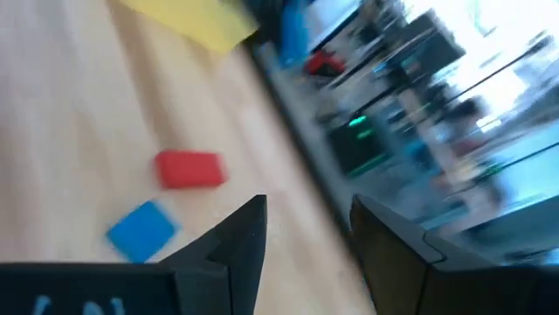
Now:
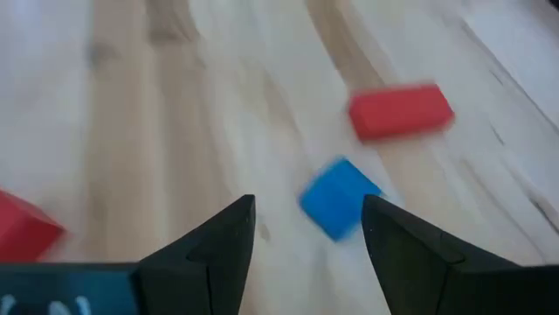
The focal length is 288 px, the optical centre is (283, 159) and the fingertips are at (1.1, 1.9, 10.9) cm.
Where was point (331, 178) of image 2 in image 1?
[138, 215]
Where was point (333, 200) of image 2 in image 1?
[139, 232]
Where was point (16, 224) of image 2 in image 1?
out of view
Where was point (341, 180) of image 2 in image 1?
[148, 217]
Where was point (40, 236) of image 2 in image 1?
out of view
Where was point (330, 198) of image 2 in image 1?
[137, 230]
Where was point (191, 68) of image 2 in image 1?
out of view
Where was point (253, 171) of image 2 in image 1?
[58, 200]
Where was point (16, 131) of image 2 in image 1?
out of view
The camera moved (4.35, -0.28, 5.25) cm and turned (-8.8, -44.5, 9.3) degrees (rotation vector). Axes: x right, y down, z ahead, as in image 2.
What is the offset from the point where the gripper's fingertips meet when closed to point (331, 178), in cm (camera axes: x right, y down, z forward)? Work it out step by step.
Same point in image 1: (138, 215)
Lens distortion: small
Without the rotation = (138, 215) rotated by (8.8, 44.5, -9.3) degrees = (382, 169)
Disparity in x = 382 − 331 = 51 px
Pixels from centre = 382 − 283 = 99 px
Depth = (focal length × move right − pixels from centre × move ahead) ÷ disparity = (288 × 4.35 − 99 × 5.25) ÷ 51 = (1252.8 − 519.75) ÷ 51 = 733.05 ÷ 51 = 14.4 cm
Right of the camera = (x − centre x) × depth ÷ focal length = (331 − 283) × 14.4 ÷ 288 = 2.4 cm
Down from the camera = (y − centre y) × depth ÷ focal length = (178 − 159) × 14.4 ÷ 288 = 1.0 cm
Offset = (right, down, depth) − fingertips = (2.4, 1.0, 14.4) − (1.1, 1.9, 10.9) = (1.3, -0.9, 3.5) cm
Between the fingers? no
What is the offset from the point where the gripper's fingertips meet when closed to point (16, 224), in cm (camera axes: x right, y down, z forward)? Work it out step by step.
Same point in image 1: out of view, so can't triangulate
Depth ≈ 12.4 cm
Right of the camera ≈ -11.7 cm
Down from the camera ≈ 2.8 cm
Offset = (right, down, depth) − fingertips = (-11.7, 2.8, 12.4) − (1.1, 1.9, 10.9) = (-12.8, 0.9, 1.5) cm
Between the fingers? no
